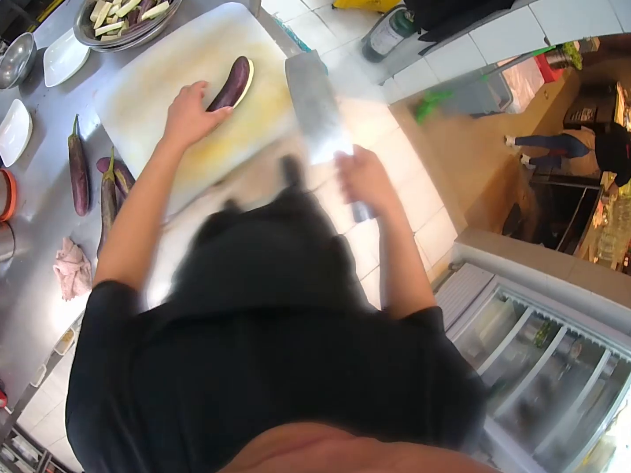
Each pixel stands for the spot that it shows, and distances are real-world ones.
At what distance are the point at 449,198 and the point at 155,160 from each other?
1842mm

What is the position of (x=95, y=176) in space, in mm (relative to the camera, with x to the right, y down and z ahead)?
(-474, -130, 431)

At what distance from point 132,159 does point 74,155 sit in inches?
6.08

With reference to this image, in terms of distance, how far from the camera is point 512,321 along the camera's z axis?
1270 mm

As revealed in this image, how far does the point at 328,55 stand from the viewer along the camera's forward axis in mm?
1211

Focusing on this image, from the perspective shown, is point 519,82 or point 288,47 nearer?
point 288,47

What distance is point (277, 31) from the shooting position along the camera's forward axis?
45.5 cm

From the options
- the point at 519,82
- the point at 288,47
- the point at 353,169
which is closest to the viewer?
the point at 353,169

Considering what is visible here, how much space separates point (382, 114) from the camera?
1441mm

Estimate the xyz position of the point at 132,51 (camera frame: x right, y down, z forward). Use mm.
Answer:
(-385, -396, 373)

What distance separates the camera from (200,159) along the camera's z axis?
46.2cm

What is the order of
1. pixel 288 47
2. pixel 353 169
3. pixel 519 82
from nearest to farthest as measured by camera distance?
pixel 353 169
pixel 288 47
pixel 519 82

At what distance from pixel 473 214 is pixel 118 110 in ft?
7.23

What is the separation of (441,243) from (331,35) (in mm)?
1520

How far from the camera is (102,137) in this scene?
0.41 meters

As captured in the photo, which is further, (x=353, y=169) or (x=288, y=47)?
(x=288, y=47)

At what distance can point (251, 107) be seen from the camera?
46.3 centimetres

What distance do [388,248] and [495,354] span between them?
122.0 centimetres

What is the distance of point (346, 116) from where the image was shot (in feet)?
4.43

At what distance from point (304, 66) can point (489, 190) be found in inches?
84.49

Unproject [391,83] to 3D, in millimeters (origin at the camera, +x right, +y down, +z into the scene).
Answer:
(431, -840, 1276)

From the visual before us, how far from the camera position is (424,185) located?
1.60 meters
